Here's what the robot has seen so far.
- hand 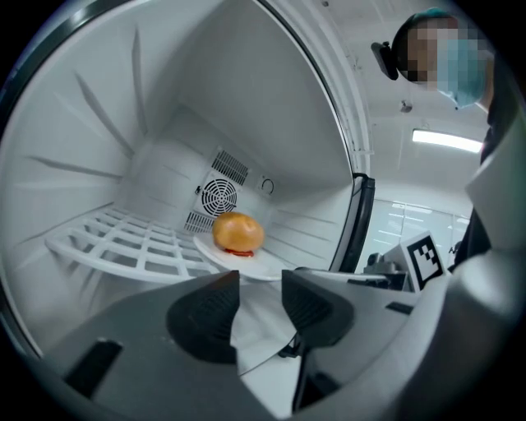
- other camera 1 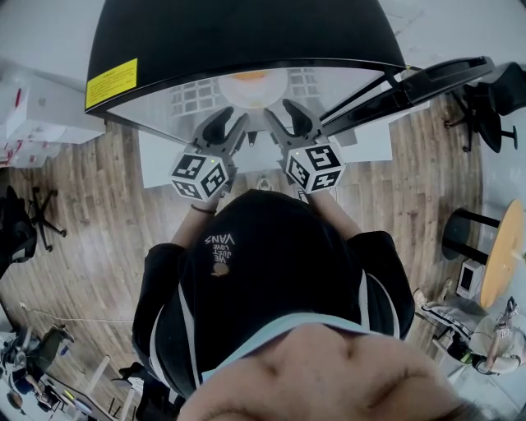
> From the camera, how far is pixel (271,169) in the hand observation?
about 0.327 meters
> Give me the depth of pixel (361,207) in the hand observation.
about 0.236 meters
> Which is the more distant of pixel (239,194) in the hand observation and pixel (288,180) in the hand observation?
pixel (288,180) in the hand observation
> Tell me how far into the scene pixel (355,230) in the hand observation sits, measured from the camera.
about 0.231 meters
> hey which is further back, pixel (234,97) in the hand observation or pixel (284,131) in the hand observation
pixel (284,131) in the hand observation
